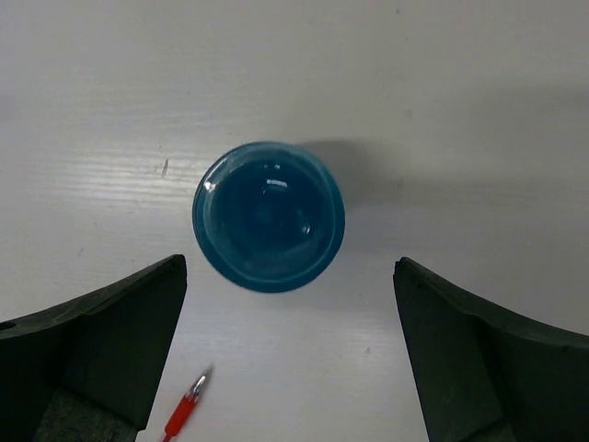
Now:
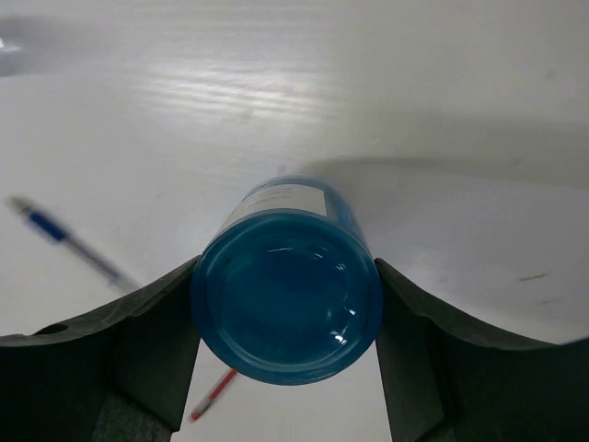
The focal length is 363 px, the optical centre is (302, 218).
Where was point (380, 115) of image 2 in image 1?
hidden
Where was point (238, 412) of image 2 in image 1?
out of view
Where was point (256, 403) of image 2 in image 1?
out of view
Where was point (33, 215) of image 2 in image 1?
out of view
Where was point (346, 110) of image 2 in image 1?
hidden
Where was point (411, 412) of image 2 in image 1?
on the gripper
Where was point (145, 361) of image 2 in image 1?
on the gripper
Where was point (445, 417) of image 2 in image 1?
on the gripper
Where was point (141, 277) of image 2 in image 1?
hidden
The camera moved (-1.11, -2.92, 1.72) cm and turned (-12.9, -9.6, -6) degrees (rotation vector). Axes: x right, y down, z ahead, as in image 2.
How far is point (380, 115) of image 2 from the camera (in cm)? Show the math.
In image 1: hidden, so can't triangulate
Estimated depth ~ 18.2 cm
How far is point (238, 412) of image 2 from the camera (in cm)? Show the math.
In image 1: out of view, so can't triangulate
Estimated depth ~ 28.9 cm
